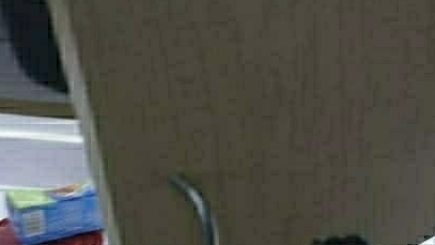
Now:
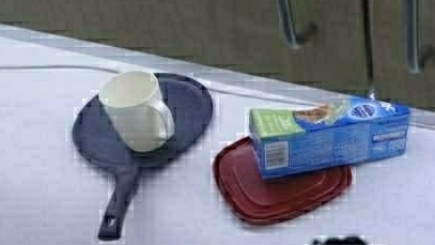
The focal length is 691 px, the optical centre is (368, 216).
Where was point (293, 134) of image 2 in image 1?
[46, 204]
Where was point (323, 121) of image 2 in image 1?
[71, 194]
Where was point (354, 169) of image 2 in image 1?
[103, 233]
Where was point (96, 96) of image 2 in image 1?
out of view
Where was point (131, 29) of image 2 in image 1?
out of view
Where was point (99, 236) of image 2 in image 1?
out of view
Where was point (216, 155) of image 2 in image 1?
out of view
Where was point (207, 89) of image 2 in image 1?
out of view
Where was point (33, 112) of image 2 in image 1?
out of view
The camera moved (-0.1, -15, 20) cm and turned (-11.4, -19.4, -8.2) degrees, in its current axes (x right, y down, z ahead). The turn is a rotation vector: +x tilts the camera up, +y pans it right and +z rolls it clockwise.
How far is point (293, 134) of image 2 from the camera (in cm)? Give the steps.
Match in image 1: (46, 204)
Lens distortion: small
With the camera's turn undone = (46, 204) rotated by (11.4, 19.4, 8.2) degrees = (310, 43)
Parallax in y = 43 − 134 = -91 px
Pixels from centre = 43 − 216 = -173 px
Depth = (focal length × move down − pixels from centre × move ahead) / parallax = (691 × (-15) − (-173) × 20) / (-91) = (-10365 − (-3460)) / (-91) = -6905 / (-91) = 75.9 cm
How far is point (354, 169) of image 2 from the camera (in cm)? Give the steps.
Match in image 1: (103, 233)
Lens distortion: small
With the camera's turn undone = (103, 233) rotated by (11.4, 19.4, 8.2) degrees = (356, 77)
Parallax in y = 77 − 169 = -92 px
Pixels from centre = 77 − 216 = -139 px
Depth = (focal length × move down − pixels from centre × move ahead) / parallax = (691 × (-15) − (-139) × 20) / (-92) = (-10365 − (-2780)) / (-92) = -7585 / (-92) = 82.4 cm
